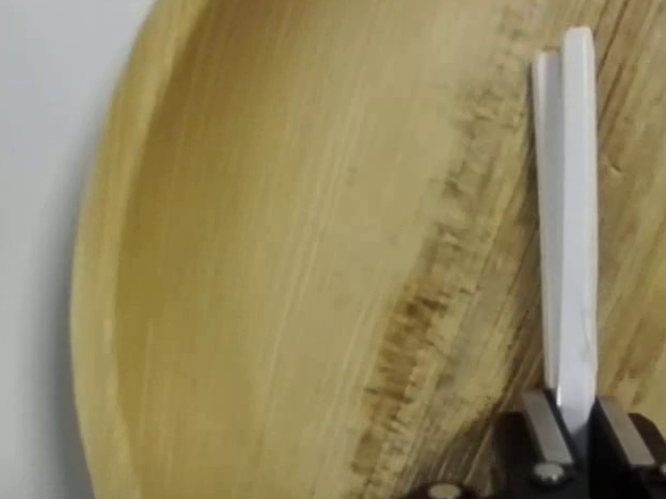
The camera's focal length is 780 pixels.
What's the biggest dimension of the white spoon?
It's 83 millimeters long.
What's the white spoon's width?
About 12 millimeters across.
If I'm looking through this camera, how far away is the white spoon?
165 millimeters from the camera.
